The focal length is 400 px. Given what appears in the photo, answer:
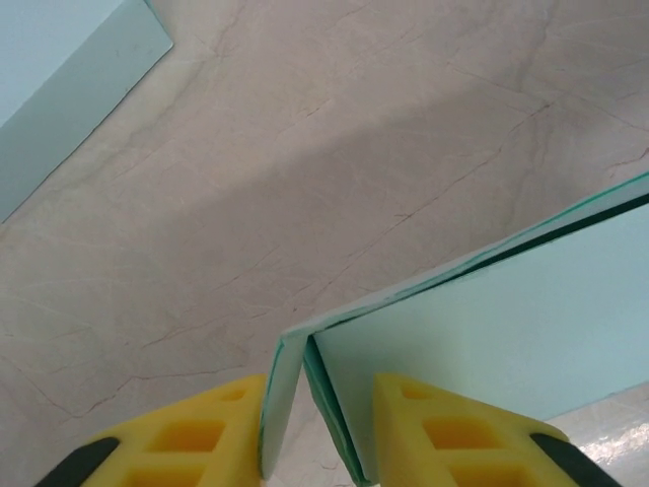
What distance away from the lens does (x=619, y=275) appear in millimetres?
91

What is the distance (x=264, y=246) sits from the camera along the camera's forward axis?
21.2 centimetres

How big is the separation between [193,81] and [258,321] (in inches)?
5.80

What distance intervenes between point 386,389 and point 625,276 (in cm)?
6.2

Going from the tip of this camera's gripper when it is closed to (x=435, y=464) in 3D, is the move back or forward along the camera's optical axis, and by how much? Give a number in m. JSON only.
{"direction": "back", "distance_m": 0.037}

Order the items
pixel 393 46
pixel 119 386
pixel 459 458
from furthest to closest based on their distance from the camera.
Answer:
pixel 393 46 > pixel 119 386 > pixel 459 458

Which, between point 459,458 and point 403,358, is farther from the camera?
point 403,358

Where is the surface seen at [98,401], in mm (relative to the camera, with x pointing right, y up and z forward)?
(-114, -81, 204)

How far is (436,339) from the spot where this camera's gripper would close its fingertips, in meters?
0.03

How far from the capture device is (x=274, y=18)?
0.24 metres

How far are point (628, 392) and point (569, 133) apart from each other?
0.426 ft

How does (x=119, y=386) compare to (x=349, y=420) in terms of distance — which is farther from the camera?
(x=119, y=386)

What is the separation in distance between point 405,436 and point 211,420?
33 mm

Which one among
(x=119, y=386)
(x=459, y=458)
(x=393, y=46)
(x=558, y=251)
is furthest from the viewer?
(x=393, y=46)

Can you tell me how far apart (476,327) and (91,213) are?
21.7cm

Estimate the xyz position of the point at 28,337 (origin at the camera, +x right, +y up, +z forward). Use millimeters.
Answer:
(-158, -51, 215)

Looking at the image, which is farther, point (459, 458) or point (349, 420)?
point (349, 420)

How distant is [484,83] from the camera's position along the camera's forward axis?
21.8cm

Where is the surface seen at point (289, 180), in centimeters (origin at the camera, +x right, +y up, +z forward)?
(-1.6, 3.5, 21.8)

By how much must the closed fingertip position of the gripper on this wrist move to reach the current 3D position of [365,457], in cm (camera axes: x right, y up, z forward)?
(1.1, -1.6, 0.3)

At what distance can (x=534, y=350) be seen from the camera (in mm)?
93

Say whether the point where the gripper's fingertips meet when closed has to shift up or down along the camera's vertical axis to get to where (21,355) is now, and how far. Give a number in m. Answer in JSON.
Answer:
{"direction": "down", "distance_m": 0.025}

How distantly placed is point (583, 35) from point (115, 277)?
0.955ft

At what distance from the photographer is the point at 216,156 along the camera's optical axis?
0.23m

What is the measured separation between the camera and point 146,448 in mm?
61

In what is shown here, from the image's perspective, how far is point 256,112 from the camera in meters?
0.23

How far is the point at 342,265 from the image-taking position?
0.21 metres
